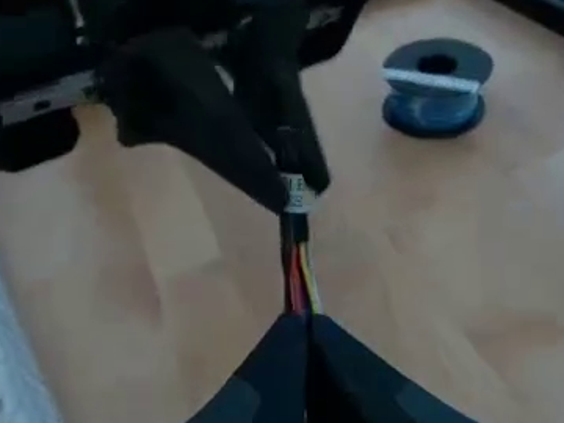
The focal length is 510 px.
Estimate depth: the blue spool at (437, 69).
333 millimeters.

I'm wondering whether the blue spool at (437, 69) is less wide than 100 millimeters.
Yes.

